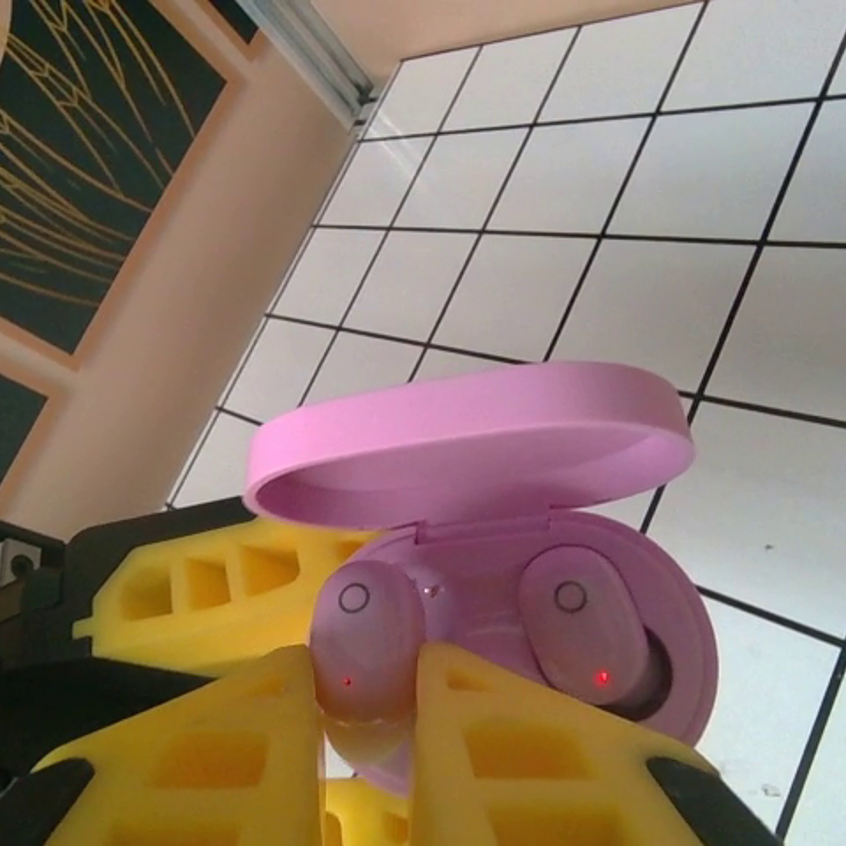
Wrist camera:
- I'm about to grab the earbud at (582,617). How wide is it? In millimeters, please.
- 15 millimeters.
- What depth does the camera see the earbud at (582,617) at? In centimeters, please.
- 9.4 centimeters.
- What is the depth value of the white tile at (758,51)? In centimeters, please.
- 44.8 centimeters.
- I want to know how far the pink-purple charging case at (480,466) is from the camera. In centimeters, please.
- 10.3 centimeters.
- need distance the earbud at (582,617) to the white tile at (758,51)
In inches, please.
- 19.8 inches.
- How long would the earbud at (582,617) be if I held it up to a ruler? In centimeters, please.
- 2.2 centimeters.
